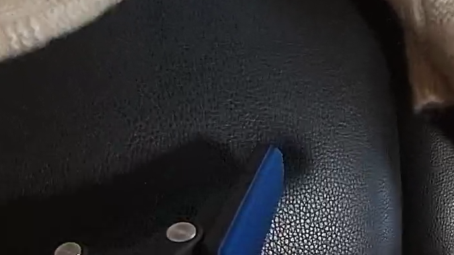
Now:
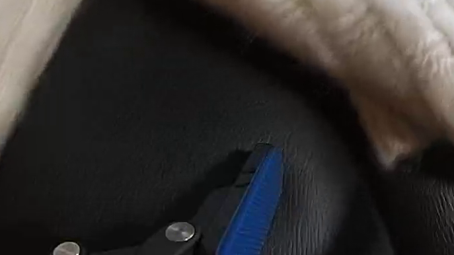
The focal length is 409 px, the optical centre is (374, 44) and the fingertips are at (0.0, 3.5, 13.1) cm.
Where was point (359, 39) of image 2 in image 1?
[445, 15]
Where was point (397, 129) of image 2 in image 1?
[436, 85]
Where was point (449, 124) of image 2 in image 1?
out of view
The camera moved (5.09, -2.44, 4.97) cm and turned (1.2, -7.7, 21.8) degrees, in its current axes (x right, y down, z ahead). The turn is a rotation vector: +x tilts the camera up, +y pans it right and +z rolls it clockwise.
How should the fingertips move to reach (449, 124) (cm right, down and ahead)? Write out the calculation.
In image 1: out of view, so can't triangulate
Depth by eye ~ 13.9 cm
Right of the camera = (x - centre x) * depth / focal length = (449 - 374) * 13.9 / 409 = 2.5 cm
Down from the camera = (y - centre y) * depth / focal length = (124 - 44) * 13.9 / 409 = 2.7 cm
From the fingertips = (right, down, depth) - fingertips = (2.5, 2.7, 13.9) - (0.0, 3.5, 13.1) = (2.5, -0.8, 0.8) cm
Is that point where the fingertips would close? maybe
